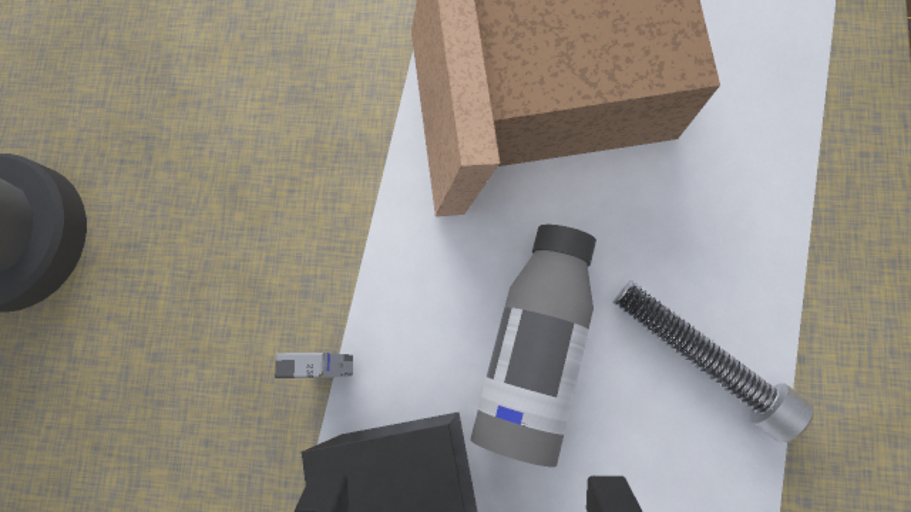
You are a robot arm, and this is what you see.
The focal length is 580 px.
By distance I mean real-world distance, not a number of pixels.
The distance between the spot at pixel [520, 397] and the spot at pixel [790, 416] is 127 millimetres.
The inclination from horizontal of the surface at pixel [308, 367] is 0°.
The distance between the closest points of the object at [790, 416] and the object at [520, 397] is 12 millimetres.
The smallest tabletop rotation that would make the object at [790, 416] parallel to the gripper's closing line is 39°.
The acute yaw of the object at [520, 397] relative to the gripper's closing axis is 75°.
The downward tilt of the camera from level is 78°.
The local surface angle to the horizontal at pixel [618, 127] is 90°.
